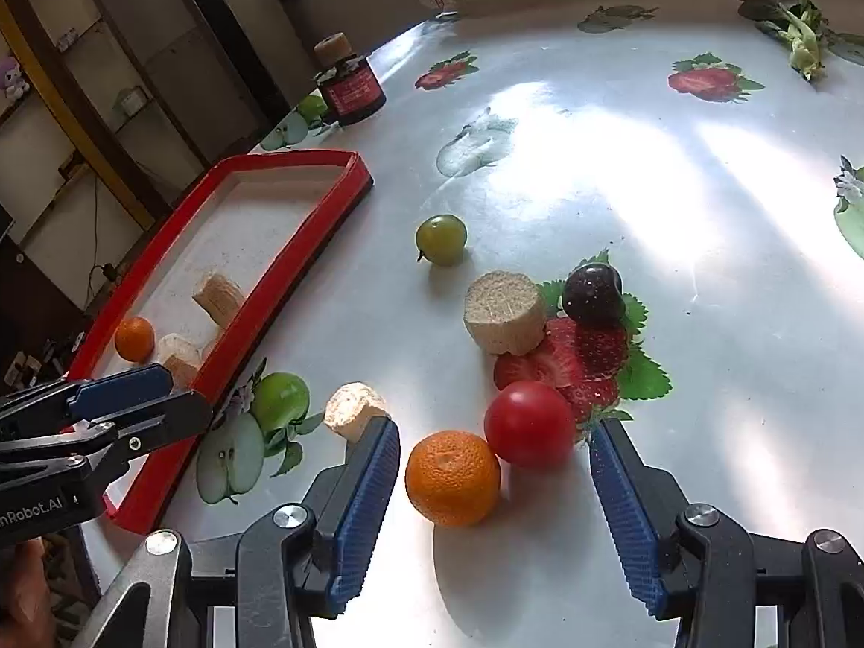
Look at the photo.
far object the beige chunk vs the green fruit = green fruit
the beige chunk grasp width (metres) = 0.03
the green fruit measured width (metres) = 0.03
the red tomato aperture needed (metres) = 0.03
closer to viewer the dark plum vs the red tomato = red tomato
